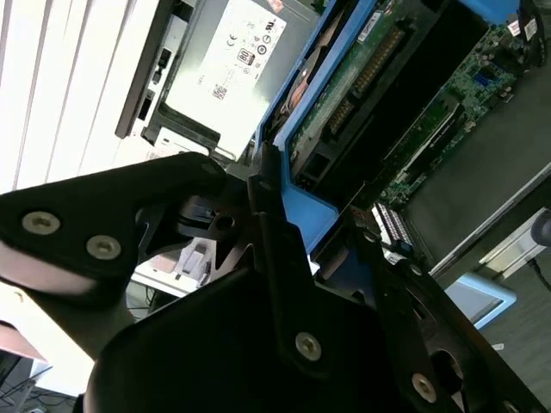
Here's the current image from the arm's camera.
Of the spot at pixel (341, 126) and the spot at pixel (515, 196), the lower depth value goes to the spot at pixel (341, 126).
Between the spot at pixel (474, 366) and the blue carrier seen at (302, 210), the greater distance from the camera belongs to the blue carrier seen at (302, 210).
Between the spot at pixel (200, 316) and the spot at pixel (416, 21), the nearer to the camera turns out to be the spot at pixel (200, 316).
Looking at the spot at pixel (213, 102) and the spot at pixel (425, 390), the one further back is the spot at pixel (213, 102).
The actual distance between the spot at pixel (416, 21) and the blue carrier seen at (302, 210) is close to 7.3 centimetres.
